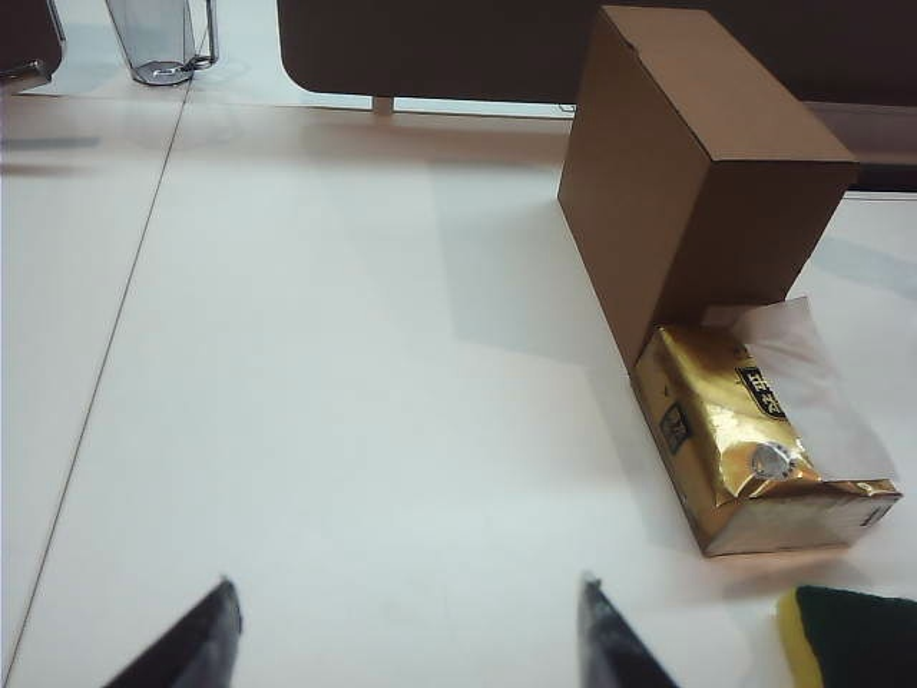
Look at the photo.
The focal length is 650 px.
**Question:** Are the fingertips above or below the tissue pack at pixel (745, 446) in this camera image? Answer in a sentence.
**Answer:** The fingertips appear below the tissue pack at pixel (745, 446) in the camera image.

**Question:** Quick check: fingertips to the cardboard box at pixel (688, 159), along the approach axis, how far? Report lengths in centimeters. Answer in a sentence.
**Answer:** The gripper's remaining advance to be level with the cardboard box at pixel (688, 159) is 32.1 centimeters.

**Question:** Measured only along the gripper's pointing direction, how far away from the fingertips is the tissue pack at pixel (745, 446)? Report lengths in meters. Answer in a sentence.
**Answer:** The tissue pack at pixel (745, 446) lies ahead of the gripper tips, along the gripper axis, by 0.226 meters.

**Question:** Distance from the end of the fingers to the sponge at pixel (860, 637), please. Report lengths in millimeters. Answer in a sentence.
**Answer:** The sponge at pixel (860, 637) is located 323 millimeters from the end effector's fingertips.

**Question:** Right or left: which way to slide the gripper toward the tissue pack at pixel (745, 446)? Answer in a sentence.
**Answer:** Relative to my fingers, the tissue pack at pixel (745, 446) is on my right.

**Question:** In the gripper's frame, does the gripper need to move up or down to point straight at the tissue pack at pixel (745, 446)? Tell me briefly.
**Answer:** It's down.

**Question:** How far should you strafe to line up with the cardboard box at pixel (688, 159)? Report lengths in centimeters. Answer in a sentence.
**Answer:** Seen from the wrist camera, the cardboard box at pixel (688, 159) is offset from the fingertips by 13.3 centimeters right.

